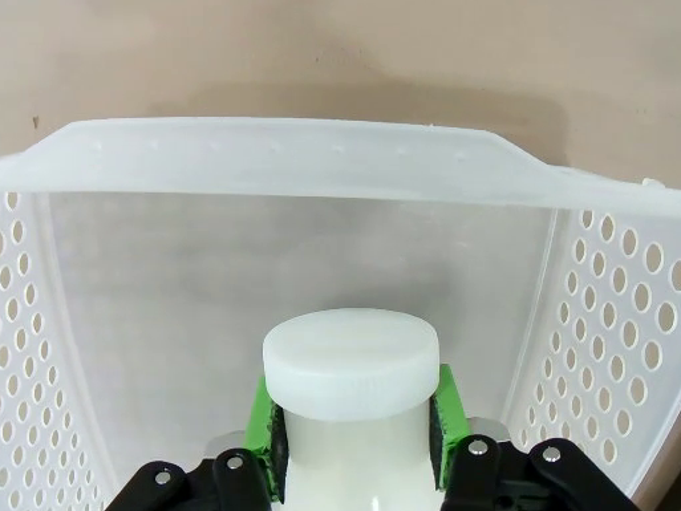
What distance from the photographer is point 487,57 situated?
14.0cm

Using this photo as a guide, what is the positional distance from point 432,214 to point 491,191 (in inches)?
3.12

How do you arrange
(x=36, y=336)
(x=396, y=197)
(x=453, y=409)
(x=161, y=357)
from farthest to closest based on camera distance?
(x=161, y=357), (x=36, y=336), (x=453, y=409), (x=396, y=197)

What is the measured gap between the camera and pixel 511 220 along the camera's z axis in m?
0.158

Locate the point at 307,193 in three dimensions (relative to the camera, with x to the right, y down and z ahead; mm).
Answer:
(-5, -10, 78)

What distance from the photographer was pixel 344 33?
0.136m

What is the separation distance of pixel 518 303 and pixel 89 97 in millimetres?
168

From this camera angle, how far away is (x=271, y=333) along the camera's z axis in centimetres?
14.0

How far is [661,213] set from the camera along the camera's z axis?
0.082 meters

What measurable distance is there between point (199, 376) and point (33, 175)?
0.396 ft

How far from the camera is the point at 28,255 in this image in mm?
145

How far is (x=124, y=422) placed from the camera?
0.186m

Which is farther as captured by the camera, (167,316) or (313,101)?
(167,316)

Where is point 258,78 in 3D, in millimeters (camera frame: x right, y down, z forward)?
(-25, -54, 140)

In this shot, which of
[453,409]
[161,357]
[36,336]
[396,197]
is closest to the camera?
[396,197]

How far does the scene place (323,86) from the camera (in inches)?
5.59

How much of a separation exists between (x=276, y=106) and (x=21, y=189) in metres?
0.085

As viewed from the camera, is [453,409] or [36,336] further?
[36,336]

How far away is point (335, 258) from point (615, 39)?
0.415ft

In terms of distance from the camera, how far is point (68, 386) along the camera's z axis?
17.3cm

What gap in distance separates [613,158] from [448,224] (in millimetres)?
68

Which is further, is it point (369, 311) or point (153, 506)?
point (369, 311)

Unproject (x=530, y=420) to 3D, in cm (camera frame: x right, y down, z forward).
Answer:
(7.6, 6.6, 17.5)
